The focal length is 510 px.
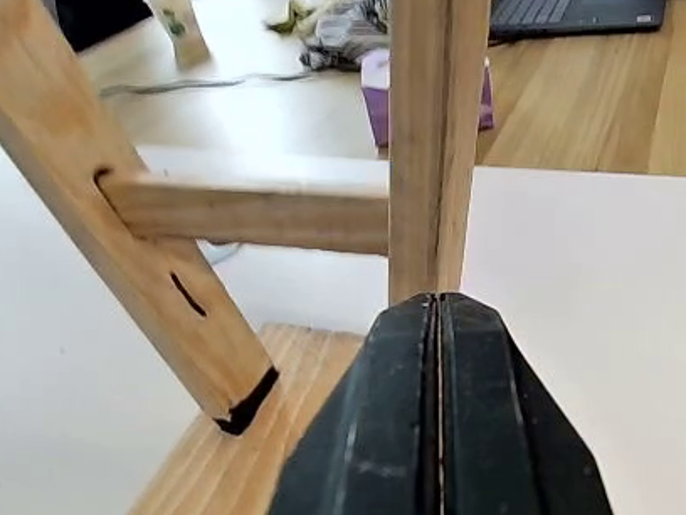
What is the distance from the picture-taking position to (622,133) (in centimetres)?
44.0

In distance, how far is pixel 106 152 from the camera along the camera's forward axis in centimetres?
20.9

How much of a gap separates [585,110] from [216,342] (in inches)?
16.68

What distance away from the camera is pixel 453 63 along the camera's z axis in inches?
4.51

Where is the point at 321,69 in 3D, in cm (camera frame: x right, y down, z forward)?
(-2.5, -25.6, 73.2)

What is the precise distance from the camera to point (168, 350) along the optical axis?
0.244m

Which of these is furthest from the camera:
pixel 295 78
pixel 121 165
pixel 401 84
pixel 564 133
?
pixel 295 78

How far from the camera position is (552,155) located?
0.444 m

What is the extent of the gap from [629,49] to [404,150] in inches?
22.49

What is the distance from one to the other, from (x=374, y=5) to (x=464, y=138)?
2.317 feet

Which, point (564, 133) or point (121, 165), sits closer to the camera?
point (121, 165)

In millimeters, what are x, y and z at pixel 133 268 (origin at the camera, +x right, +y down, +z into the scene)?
(-81, 5, 219)

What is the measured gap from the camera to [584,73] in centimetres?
54.3

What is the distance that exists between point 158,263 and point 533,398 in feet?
0.636

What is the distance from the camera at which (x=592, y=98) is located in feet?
1.639

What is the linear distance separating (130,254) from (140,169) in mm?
34

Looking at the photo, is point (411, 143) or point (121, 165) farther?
point (121, 165)

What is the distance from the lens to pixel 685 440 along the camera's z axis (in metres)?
0.211

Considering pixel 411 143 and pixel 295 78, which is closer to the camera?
pixel 411 143

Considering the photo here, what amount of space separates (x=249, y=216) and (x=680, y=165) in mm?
370

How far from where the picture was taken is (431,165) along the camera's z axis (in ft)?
0.411

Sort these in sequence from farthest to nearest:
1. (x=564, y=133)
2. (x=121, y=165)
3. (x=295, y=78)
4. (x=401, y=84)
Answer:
(x=295, y=78), (x=564, y=133), (x=121, y=165), (x=401, y=84)

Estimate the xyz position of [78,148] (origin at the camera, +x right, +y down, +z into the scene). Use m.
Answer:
(-0.090, -0.037, 0.201)
